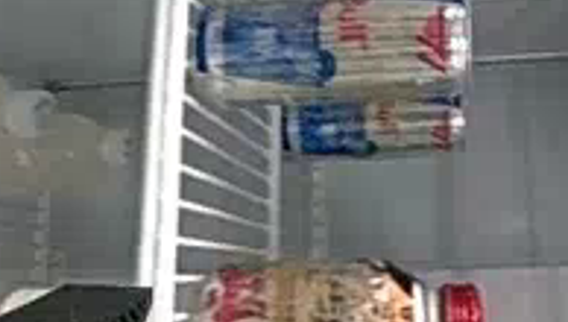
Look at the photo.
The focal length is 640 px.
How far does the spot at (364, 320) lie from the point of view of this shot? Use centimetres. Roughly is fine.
28 centimetres
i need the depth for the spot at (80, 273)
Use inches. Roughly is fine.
26 inches
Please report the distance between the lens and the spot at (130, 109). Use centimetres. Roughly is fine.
67 centimetres
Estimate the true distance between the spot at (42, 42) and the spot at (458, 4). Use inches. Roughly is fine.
15 inches
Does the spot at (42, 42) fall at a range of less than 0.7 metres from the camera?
Yep
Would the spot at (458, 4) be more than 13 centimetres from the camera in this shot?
Yep
